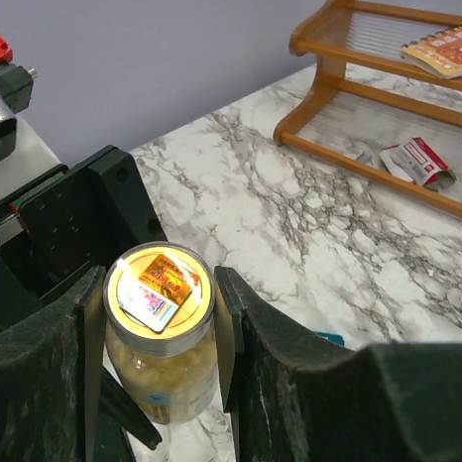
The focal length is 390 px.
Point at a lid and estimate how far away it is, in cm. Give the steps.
Pixel: (164, 273)
Endpoints: (159, 242), (159, 356)
Apparent size = 356 - 242 = 114 px
True size ~ 4.1 cm
Depth = focal length * true size / apparent size = 390 * 4.1 / 114 = 14.0 cm
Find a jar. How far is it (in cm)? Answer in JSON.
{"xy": [162, 357], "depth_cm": 13.3}
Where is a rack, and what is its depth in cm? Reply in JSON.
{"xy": [351, 31], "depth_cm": 54.1}
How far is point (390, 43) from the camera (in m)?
0.502
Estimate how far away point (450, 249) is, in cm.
47.1
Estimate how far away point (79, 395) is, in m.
0.099
